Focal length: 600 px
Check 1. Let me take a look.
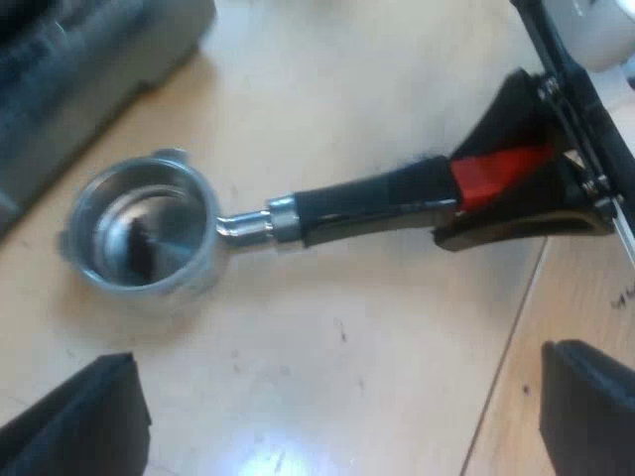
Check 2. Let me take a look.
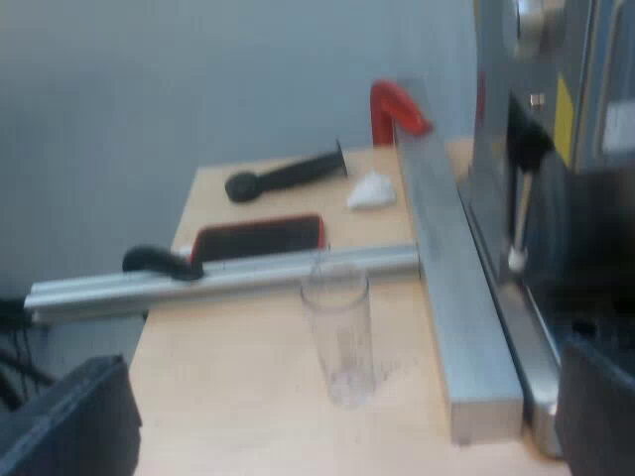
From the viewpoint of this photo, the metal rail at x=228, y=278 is 0.603 m away.
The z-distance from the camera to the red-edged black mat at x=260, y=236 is 0.669 m.
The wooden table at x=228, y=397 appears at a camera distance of 0.518 m.
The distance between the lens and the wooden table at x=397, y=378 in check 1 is 0.304 m.
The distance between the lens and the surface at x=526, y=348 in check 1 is 0.326 m.
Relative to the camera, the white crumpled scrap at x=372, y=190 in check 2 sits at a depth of 0.700 m.
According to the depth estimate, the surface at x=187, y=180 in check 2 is 1.386 m from the camera.
